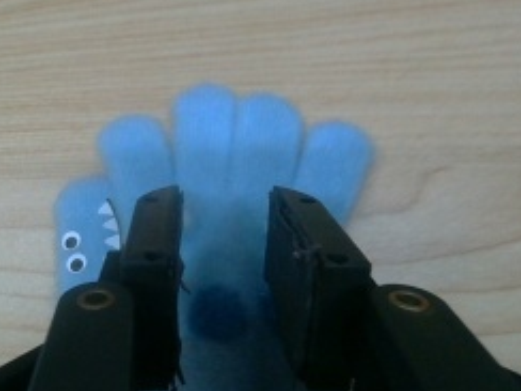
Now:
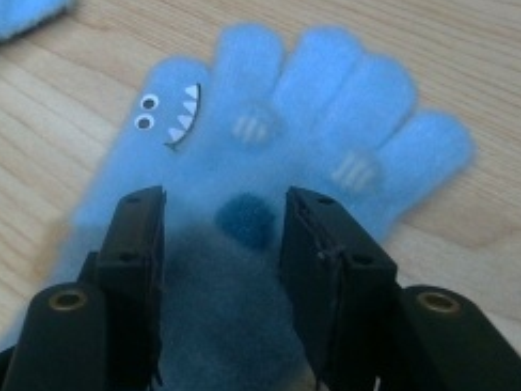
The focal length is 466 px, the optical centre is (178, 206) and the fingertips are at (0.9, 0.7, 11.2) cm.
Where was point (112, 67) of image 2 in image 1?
[10, 218]
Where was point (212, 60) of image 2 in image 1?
[105, 169]
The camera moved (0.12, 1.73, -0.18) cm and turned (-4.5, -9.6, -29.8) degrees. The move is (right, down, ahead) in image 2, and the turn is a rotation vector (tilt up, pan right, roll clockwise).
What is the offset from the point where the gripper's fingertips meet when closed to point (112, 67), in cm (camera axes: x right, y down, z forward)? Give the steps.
Match in image 1: (10, 218)
Lens distortion: small
Without the rotation = (10, 218) rotated by (4.5, 9.6, 29.8) degrees = (114, 120)
Shift in y = 120 - 67 = 53 px
Pixels from centre = 120 - 206 = -86 px
Depth = (focal length · move down - pixels from centre · move ahead) / shift = (466 · 1.73 - (-86) · (-0.18)) / 53 = (806.18 - 15.48) / 53 = 790.7 / 53 = 14.9 cm
Right of the camera = (x - centre x) · depth / focal length = (112 - 178) · 14.9 / 466 = -2.1 cm
Down from the camera = (y - centre y) · depth / focal length = (67 - 206) · 14.9 / 466 = -4.4 cm
From the fingertips = (right, down, depth) - fingertips = (-2.1, -4.4, 14.9) - (0.9, 0.7, 11.2) = (-3.0, -5.1, 3.7) cm
If I closed now, would that point be between the fingertips? no
